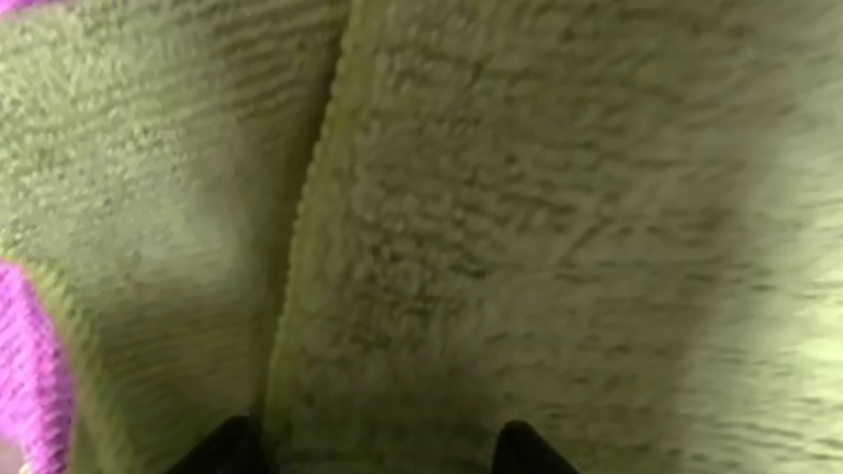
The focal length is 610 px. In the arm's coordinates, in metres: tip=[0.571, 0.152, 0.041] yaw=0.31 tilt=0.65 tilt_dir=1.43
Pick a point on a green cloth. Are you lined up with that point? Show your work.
Green cloth: pixel (627, 250)
Where the gripper would land if lowered straight down: (365, 446)
Error right in the image ~ 0.037 m
Error up in the image ~ 0.031 m
Image right, in the arm's axes = (cos(yaw), sin(yaw)) = (cos(0.31), sin(0.31)) = (0.952, 0.305)
Image up, in the arm's axes = (-sin(yaw), cos(yaw)) = (-0.305, 0.952)
Move = error right * image right + error up * image up = 0.037 * (0.952, 0.305) + 0.031 * (-0.305, 0.952) = (0.026, 0.041) m
Goal = tip + move = (0.571, 0.152) + (0.026, 0.041) = (0.597, 0.193) m
Distance to move = sqrt(0.026**2 + 0.041**2) = 0.049 m
Lined up (within 0.02 m)? 0.049 >= 0.02, so no
